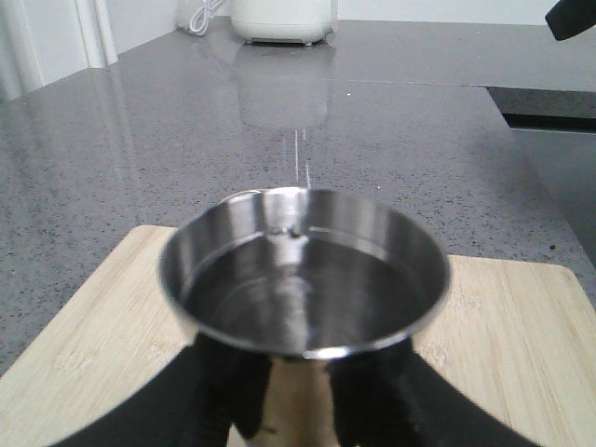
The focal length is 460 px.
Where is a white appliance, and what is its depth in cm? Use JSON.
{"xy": [259, 20], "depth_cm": 89.2}
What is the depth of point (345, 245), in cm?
10.6
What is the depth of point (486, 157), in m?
0.46
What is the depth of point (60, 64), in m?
0.70
